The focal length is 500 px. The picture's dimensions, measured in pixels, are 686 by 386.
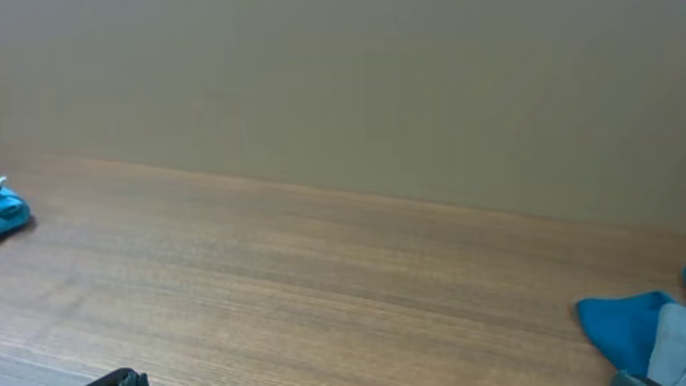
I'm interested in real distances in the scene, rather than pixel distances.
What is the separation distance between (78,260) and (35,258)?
4.4 centimetres

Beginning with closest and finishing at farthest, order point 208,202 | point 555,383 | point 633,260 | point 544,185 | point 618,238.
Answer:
point 555,383, point 633,260, point 618,238, point 544,185, point 208,202

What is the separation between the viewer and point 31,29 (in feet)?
2.421

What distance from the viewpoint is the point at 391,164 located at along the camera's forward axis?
2.069 feet

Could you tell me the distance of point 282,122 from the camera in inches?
25.94

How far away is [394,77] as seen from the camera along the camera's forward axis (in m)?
0.586

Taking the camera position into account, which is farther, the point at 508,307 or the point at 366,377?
the point at 508,307

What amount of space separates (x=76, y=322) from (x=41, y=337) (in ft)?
0.085

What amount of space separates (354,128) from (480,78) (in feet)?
0.548

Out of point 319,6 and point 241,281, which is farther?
point 319,6

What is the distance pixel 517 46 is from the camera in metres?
0.526

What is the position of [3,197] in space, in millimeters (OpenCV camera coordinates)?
(-368, 6, 564)

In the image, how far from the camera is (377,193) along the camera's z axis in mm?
653

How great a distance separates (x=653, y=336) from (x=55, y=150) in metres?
0.850

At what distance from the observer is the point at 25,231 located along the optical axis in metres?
0.566

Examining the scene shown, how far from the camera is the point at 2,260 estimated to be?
510 millimetres

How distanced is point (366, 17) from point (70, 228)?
1.339 feet

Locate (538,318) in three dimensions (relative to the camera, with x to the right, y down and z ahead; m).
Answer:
(0.168, 0.107, 0.407)

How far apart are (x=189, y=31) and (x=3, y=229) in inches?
12.36

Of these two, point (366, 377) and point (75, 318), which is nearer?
point (366, 377)

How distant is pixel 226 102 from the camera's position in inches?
26.63

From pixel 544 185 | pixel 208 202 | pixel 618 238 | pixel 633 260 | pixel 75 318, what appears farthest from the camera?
pixel 208 202

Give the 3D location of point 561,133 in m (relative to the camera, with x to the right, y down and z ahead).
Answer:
(0.248, -0.067, 0.544)
